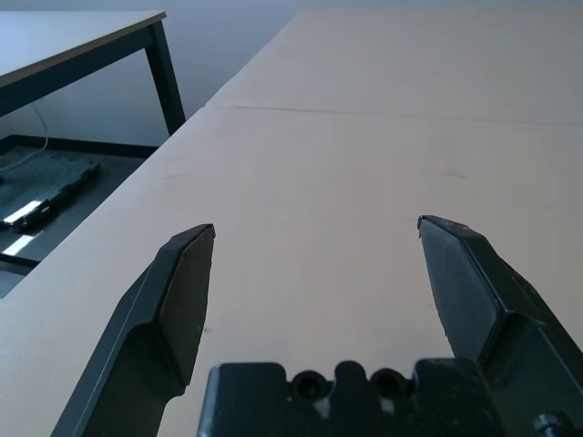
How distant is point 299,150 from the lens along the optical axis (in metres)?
0.37

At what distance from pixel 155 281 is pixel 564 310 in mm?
229

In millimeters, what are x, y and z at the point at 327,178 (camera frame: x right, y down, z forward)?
(32, -37, 328)

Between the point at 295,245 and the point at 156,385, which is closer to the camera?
the point at 156,385

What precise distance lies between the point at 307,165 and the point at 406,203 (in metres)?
0.10

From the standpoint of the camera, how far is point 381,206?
0.29 meters

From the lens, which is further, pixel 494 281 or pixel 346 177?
pixel 346 177

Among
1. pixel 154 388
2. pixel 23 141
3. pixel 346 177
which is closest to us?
pixel 154 388

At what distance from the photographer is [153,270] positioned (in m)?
0.09

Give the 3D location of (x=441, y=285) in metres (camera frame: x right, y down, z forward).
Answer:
(0.044, 0.019, 0.107)

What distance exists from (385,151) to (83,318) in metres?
0.29

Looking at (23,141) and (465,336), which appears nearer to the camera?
(465,336)

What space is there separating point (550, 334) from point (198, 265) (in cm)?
8.9

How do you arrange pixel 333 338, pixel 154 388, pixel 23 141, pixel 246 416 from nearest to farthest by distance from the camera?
1. pixel 246 416
2. pixel 154 388
3. pixel 333 338
4. pixel 23 141

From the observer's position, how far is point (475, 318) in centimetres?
8.6

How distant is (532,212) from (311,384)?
0.935ft

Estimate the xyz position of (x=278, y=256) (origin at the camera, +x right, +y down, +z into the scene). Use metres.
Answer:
(-0.010, 0.026, 0.257)

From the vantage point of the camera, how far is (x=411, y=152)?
35.4cm

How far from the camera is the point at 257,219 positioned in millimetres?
289

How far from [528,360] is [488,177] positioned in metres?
0.28

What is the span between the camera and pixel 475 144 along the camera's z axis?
359 millimetres

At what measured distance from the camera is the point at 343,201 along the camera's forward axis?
11.86 inches

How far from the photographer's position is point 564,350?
0.219 ft
